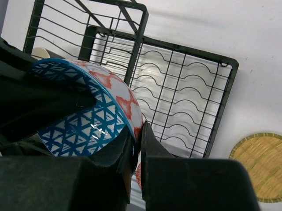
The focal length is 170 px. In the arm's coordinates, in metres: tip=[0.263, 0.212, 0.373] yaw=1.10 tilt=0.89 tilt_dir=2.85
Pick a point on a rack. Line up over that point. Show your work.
Rack: at (176, 101)
Spot straight below the gripper: (170, 110)
Offset right in the picture ≈ 0.016 m
Offset up in the picture ≈ 0.026 m
Picture right, in the arm's axes = (cos(yaw), sin(yaw)) = (cos(1.10), sin(1.10)) = (0.454, 0.891)
Picture up, in the arm's axes = (-sin(yaw), cos(yaw)) = (-0.891, 0.454)
Move = offset right × picture right + offset up × picture up = 0.016 × (0.454, 0.891) + 0.026 × (-0.891, 0.454) = (-0.016, 0.026) m
Target = tip + move = (0.263, 0.212) + (-0.016, 0.026) = (0.247, 0.238) m
Distance to move = √((-0.016)² + 0.026²) = 0.031 m
Lined up to begin with (within 0.02 m)? 0.031 ≥ 0.02, so no
